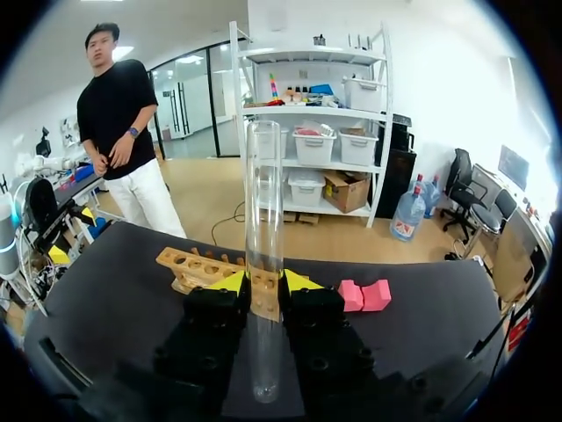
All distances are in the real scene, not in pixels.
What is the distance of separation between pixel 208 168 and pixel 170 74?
2.45 meters

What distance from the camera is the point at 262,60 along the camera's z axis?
129.1 cm

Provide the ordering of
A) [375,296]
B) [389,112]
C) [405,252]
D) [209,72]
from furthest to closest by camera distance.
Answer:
[209,72] > [405,252] > [389,112] > [375,296]

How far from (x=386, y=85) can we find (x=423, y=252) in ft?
4.58

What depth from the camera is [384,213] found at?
1.59m

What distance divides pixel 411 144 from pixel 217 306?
1.95 m

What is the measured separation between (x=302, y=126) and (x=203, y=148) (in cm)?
301.2

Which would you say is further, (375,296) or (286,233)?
(286,233)

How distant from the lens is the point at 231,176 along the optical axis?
2685 mm

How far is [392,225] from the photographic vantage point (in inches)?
55.78

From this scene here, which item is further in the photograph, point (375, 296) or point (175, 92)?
point (175, 92)

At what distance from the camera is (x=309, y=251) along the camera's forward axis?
1.38 meters

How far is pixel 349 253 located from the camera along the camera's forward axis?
1.32 m

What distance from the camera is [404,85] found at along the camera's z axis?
1132 mm

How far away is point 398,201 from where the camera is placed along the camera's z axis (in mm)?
1487

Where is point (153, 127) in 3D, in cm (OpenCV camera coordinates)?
(-288.0, -191.8, 364.5)

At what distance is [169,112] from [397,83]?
14.340 ft

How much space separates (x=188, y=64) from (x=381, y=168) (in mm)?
3784

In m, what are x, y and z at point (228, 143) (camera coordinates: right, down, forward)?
(-0.784, -1.165, 3.373)

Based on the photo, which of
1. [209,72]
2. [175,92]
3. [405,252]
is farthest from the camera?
[175,92]

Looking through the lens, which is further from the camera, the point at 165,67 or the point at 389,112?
the point at 165,67

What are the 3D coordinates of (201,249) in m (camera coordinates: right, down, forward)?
(-0.155, 0.102, 0.394)

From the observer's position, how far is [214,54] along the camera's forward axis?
239.2cm
